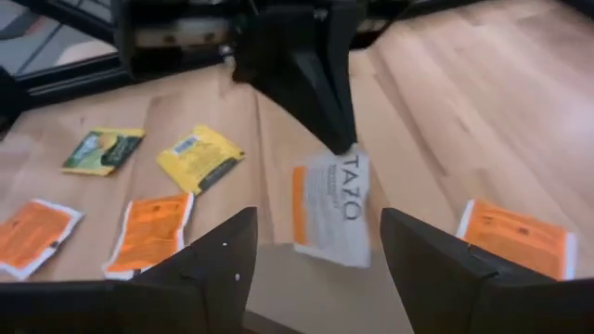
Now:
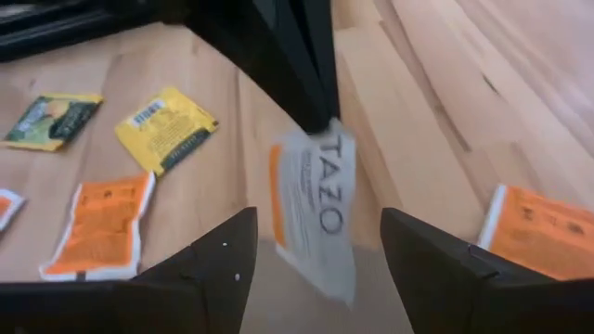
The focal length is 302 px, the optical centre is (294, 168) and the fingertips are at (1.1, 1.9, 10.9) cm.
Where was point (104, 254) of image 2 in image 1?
[156, 256]
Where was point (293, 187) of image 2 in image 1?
[320, 193]
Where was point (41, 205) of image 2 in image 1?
[97, 219]
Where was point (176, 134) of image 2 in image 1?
[210, 161]
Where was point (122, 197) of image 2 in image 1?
[169, 210]
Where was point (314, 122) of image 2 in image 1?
[339, 146]
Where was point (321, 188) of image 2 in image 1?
[344, 189]
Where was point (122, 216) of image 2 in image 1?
[170, 226]
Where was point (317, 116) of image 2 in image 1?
[341, 142]
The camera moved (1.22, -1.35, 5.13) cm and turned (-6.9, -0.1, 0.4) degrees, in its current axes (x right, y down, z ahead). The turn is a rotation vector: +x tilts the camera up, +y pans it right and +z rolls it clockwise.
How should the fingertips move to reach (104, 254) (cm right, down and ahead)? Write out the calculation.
In image 1: (156, 256)
Lens distortion: small
Corrected for the turn = (156, 256) rotated by (6.9, 0.1, -0.4) degrees = (161, 219)
Disparity in x = 161 − 104 = 57 px
Pixels from centre = 161 − 294 = -133 px
Depth = (focal length × move right − pixels from centre × move ahead) ÷ disparity = (302 × 1.22 − (-133) × 5.13) ÷ 57 = (368.44 − (-682.29)) ÷ 57 = 1050.73 ÷ 57 = 18.4 cm
Right of the camera = (x − centre x) × depth ÷ focal length = (104 − 294) × 18.4 ÷ 302 = -11.6 cm
Down from the camera = (y − centre y) × depth ÷ focal length = (254 − 168) × 18.4 ÷ 302 = 5.2 cm
From the fingertips = (right, down, depth) − fingertips = (-11.6, 5.2, 18.4) − (1.1, 1.9, 10.9) = (-12.7, 3.3, 7.5) cm
Would the fingertips close on that exact spot? no
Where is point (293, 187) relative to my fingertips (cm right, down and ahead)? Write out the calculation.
In image 1: (320, 193)
Lens distortion: small
Corrected for the turn = (320, 193) rotated by (6.9, 0.1, -0.4) degrees = (321, 156)
Disparity in y = 156 − 187 = -31 px
Pixels from centre = 156 − 168 = -12 px
Depth = (focal length × move down − pixels from centre × move ahead) ÷ disparity = (302 × (-1.35) − (-12) × 5.13) ÷ (-31) = (-407.7 − (-61.56)) ÷ (-31) = -346.14 ÷ (-31) = 11.2 cm
Right of the camera = (x − centre x) × depth ÷ focal length = (293 − 294) × 11.2 ÷ 302 = 0.0 cm
Down from the camera = (y − centre y) × depth ÷ focal length = (187 − 168) × 11.2 ÷ 302 = 0.7 cm
From the fingertips = (right, down, depth) − fingertips = (0.0, 0.7, 11.2) − (1.1, 1.9, 10.9) = (-1.1, -1.2, 0.3) cm
Would the fingertips close on that exact spot? maybe
